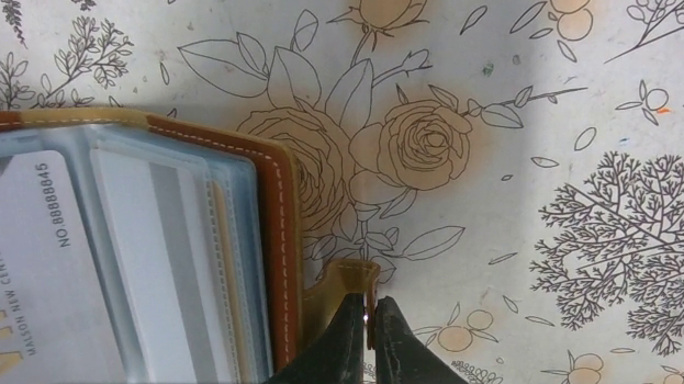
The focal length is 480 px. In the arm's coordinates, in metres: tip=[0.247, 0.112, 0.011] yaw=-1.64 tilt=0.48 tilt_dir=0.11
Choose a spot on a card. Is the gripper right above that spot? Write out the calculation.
Card: at (11, 259)
Where the gripper would land: (373, 294)
Gap right in the picture ≈ -0.102 m
Gap up in the picture ≈ 0.021 m
Picture right, in the arm's axes = (cos(yaw), sin(yaw)) = (cos(-1.64), sin(-1.64)) = (-0.069, -0.998)
Picture up, in the arm's axes = (-sin(yaw), cos(yaw)) = (0.998, -0.069)
Move = gap right × picture right + gap up × picture up = -0.102 × (-0.069, -0.998) + 0.021 × (0.998, -0.069) = (0.028, 0.100) m
New position = tip + move = (0.247, 0.112) + (0.028, 0.100) = (0.275, 0.212) m
Length of the move = √(0.028² + 0.100²) = 0.104 m
Lined up (within 0.02 m)? 0.104 ≥ 0.02, so no
